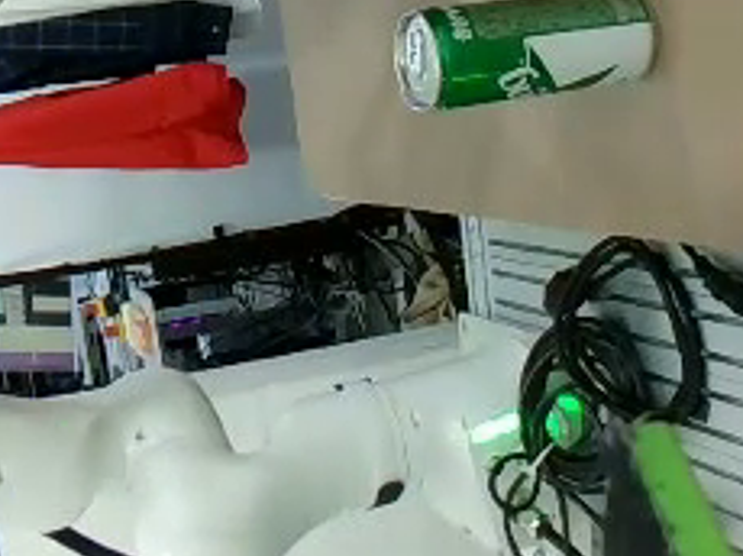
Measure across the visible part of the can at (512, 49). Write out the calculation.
Actual span ≈ 14.0 cm
Edge pixels: (395, 63), (655, 34)
Apparent span = √((655 − 395)² + (63 − 34)²) = 262 px
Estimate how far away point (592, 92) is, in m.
0.67
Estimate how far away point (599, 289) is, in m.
0.91
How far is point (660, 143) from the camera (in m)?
0.61
